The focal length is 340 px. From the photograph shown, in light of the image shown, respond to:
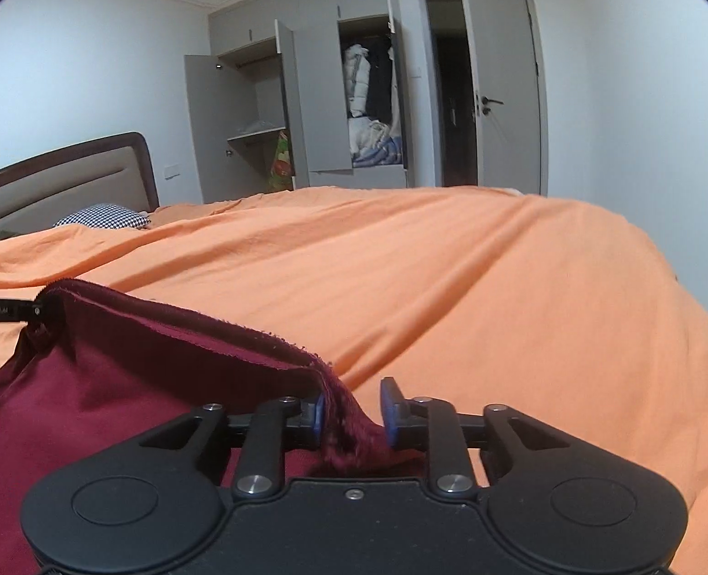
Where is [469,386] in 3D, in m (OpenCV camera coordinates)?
(0.078, 0.066, 0.215)

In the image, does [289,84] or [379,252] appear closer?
[379,252]

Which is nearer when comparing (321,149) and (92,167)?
(92,167)

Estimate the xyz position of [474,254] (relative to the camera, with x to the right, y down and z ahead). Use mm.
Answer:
(138, -39, 379)

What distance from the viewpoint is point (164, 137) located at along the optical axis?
2193 millimetres

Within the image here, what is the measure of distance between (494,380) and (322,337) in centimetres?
14.4

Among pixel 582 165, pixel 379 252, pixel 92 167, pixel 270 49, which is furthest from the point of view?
pixel 270 49

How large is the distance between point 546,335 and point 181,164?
9.417 feet

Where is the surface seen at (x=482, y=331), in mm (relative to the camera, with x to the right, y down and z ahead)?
(105, 35, 266)

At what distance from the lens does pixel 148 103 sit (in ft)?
6.460

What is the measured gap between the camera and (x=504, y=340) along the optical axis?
24.9cm

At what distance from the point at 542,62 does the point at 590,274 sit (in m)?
2.508

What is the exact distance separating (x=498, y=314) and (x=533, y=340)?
48 mm

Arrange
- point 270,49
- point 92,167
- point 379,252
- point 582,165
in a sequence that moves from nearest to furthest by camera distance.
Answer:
point 379,252
point 92,167
point 582,165
point 270,49

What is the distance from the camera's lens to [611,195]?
1697 millimetres

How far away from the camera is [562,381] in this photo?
193 mm

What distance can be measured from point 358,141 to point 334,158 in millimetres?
237

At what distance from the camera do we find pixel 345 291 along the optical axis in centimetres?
36.0

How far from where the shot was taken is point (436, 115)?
2280 mm

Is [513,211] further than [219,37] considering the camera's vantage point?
No

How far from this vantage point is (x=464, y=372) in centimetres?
22.9

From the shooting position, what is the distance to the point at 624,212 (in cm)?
156.1

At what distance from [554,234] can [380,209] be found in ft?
0.953
